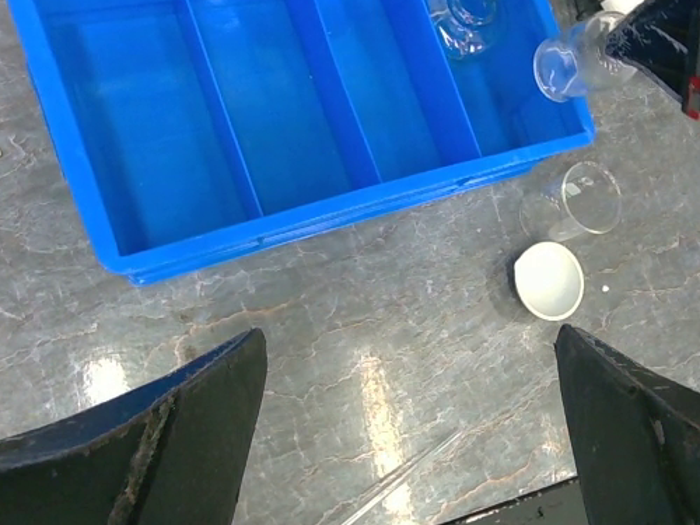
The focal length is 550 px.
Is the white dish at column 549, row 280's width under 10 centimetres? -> yes
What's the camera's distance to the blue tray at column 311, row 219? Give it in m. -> 0.322 metres
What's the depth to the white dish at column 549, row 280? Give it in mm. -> 462 millimetres
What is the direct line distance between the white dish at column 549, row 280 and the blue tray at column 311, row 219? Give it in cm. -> 22.6 centimetres
